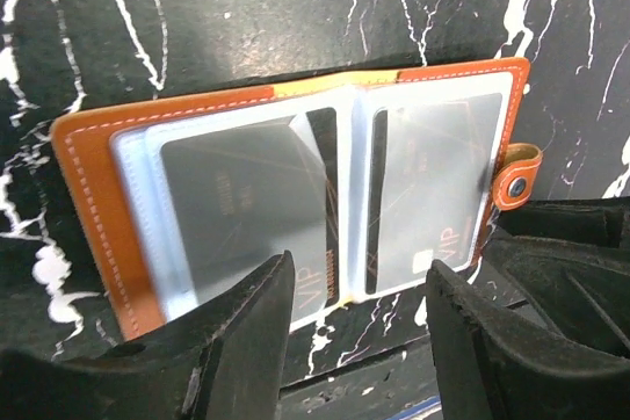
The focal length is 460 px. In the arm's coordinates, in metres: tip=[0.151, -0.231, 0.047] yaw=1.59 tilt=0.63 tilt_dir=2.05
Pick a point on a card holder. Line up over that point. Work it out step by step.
Card holder: at (364, 173)
Where the gripper would land: (323, 230)
Error right in the image ≈ 0.017 m
Error up in the image ≈ 0.020 m
Image right, in the arm's axes = (cos(yaw), sin(yaw)) = (cos(1.59), sin(1.59)) = (-0.019, 1.000)
Image up, in the arm's axes = (-sin(yaw), cos(yaw)) = (-1.000, -0.019)
Move = error right · image right + error up · image up = 0.017 · (-0.019, 1.000) + 0.020 · (-1.000, -0.019) = (-0.020, 0.017) m
Goal = tip + move = (0.151, -0.231) + (-0.020, 0.017) = (0.131, -0.214) m
Length of the move = √((-0.020)² + 0.017²) = 0.026 m
Lined up to begin with (within 0.02 m)? 0.026 ≥ 0.02, so no
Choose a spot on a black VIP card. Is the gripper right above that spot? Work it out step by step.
Black VIP card: at (253, 187)
Where the gripper would land: (323, 230)
Error right in the image ≈ -0.022 m
Error up in the image ≈ 0.026 m
Image right, in the arm's axes = (cos(yaw), sin(yaw)) = (cos(1.59), sin(1.59)) = (-0.019, 1.000)
Image up, in the arm's axes = (-sin(yaw), cos(yaw)) = (-1.000, -0.019)
Move = error right · image right + error up · image up = -0.022 · (-0.019, 1.000) + 0.026 · (-1.000, -0.019) = (-0.026, -0.022) m
Goal = tip + move = (0.151, -0.231) + (-0.026, -0.022) = (0.125, -0.253) m
Length of the move = √((-0.026)² + (-0.022)²) = 0.034 m
Lined up (within 0.02 m)? 0.034 ≥ 0.02, so no
